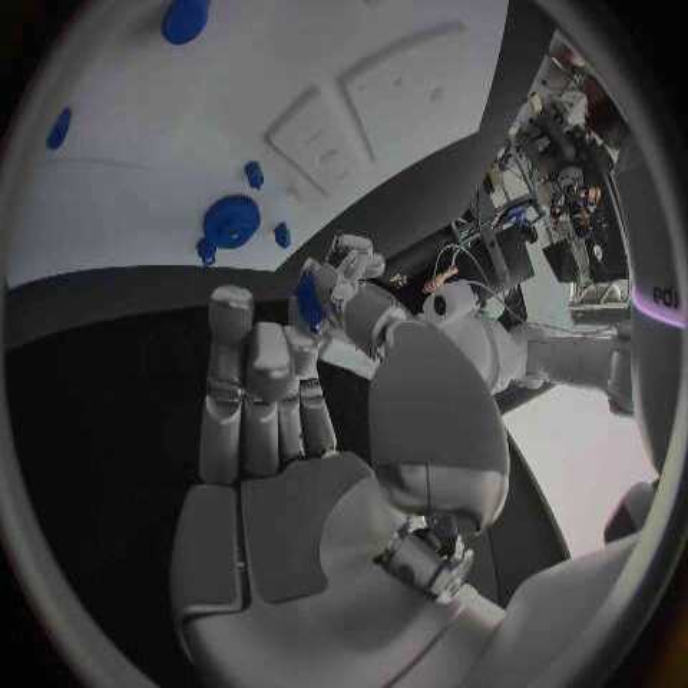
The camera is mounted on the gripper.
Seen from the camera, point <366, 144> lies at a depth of 0.16 metres.
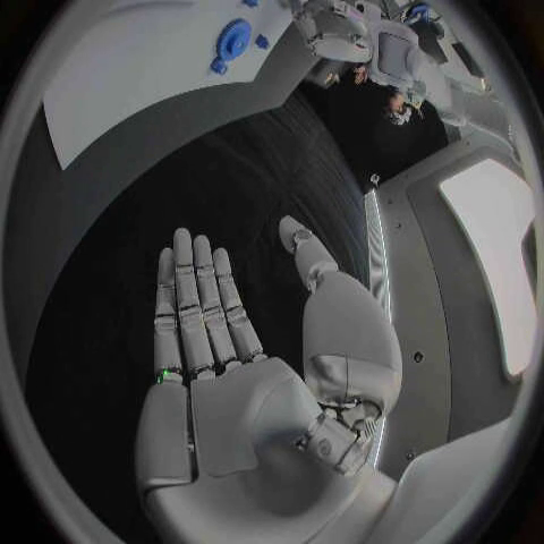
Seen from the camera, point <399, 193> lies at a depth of 1.73 metres.
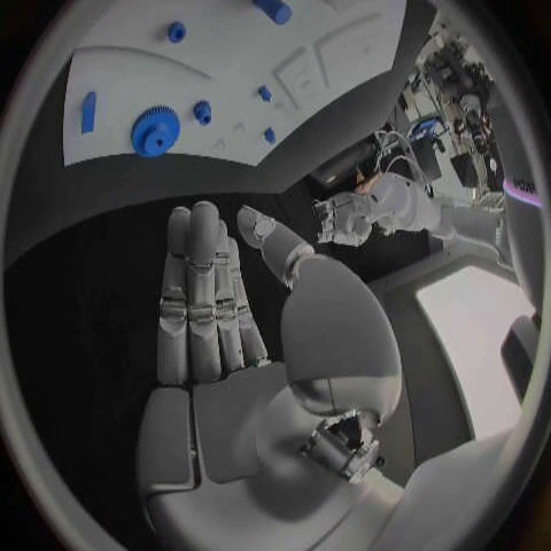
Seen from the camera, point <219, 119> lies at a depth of 0.18 metres.
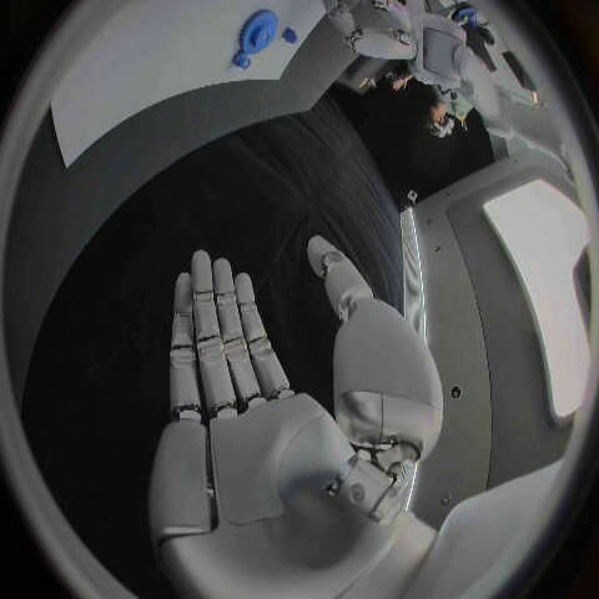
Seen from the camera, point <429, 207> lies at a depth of 1.94 metres.
